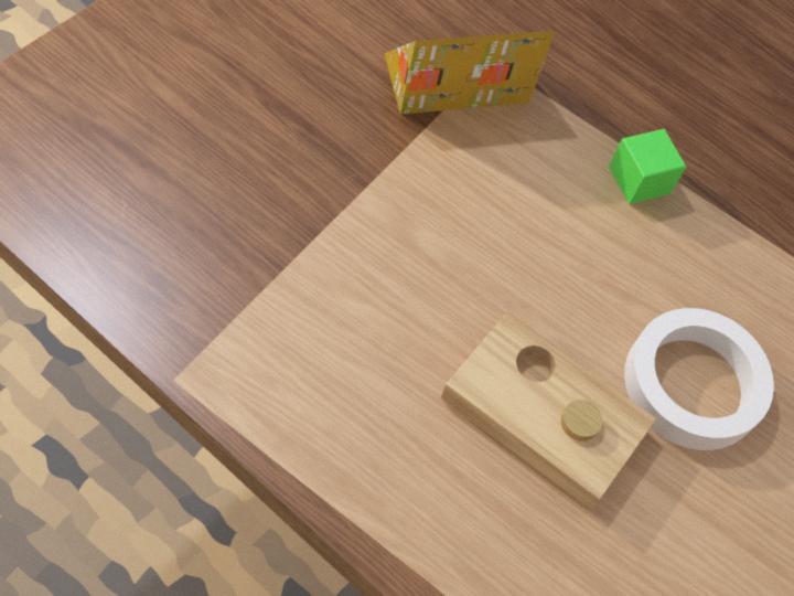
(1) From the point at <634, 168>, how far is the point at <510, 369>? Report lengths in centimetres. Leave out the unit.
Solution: 21
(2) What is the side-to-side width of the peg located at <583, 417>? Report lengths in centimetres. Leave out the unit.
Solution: 3
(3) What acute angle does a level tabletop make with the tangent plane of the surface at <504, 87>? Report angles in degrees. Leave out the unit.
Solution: 90
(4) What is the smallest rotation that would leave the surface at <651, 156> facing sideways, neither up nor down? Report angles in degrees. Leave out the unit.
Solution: 90
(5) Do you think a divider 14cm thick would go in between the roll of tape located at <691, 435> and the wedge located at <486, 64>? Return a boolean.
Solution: true
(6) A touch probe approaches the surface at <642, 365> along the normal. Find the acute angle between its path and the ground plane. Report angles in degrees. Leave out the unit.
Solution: 90
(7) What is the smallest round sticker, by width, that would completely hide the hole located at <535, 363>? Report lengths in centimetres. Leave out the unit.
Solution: 3
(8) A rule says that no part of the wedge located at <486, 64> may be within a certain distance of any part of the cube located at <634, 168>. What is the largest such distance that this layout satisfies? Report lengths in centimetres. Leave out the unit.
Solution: 9
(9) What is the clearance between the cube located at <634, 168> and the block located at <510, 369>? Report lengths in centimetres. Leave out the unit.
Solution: 17
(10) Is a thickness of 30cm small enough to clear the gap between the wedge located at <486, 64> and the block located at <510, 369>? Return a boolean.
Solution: false
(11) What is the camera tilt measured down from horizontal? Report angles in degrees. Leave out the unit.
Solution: 59
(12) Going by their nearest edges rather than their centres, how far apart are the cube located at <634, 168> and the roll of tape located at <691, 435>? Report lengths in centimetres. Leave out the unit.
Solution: 11
